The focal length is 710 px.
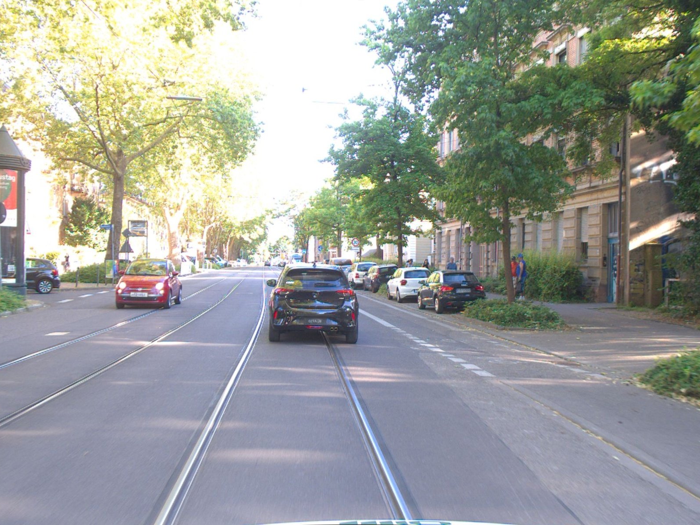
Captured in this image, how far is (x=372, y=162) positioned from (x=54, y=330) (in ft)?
75.7

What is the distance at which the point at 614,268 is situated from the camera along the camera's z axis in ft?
85.2

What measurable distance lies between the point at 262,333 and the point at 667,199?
53.6 feet

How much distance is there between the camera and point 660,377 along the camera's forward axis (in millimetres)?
9408

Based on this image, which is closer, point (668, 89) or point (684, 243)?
point (668, 89)

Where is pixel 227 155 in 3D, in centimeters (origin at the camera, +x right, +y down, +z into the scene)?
(-748, -620, 4329)

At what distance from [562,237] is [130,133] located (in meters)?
23.0

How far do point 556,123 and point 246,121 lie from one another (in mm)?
25411

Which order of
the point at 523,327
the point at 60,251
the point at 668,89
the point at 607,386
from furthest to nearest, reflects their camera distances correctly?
the point at 60,251 → the point at 523,327 → the point at 607,386 → the point at 668,89

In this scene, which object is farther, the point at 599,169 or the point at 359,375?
the point at 599,169

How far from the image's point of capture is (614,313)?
21.1 meters

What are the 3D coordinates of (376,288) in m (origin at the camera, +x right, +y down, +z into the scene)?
(1.49, 1.37, 39.42)

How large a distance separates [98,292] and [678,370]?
2725 cm

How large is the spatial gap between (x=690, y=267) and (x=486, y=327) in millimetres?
6483

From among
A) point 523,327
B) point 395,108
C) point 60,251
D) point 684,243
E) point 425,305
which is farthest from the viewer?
point 60,251

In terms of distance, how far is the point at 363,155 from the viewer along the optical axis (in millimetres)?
36067

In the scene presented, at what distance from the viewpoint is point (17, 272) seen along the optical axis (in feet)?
73.9

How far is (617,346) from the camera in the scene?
46.3 feet

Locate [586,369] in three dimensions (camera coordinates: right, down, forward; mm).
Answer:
(3699, 1604, 11038)

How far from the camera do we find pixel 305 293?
41.1ft

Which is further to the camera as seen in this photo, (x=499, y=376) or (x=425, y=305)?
(x=425, y=305)

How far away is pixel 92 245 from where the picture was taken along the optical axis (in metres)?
72.9

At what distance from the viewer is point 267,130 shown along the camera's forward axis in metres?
44.1
